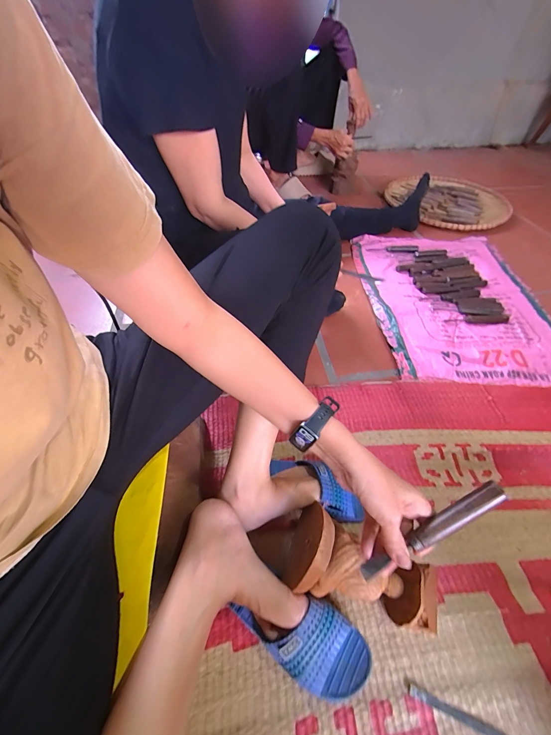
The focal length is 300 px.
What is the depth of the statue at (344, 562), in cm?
40.0
